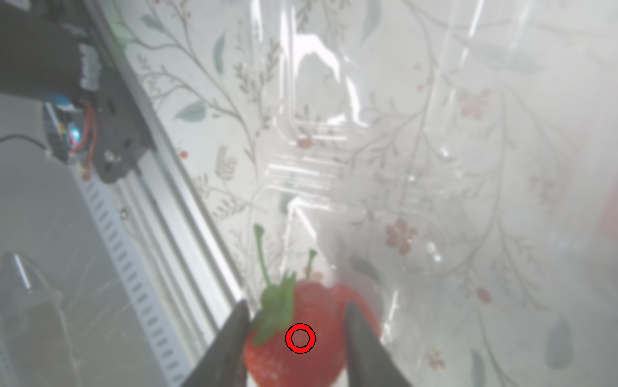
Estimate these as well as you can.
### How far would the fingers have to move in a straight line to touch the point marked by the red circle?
approximately 1.9 cm

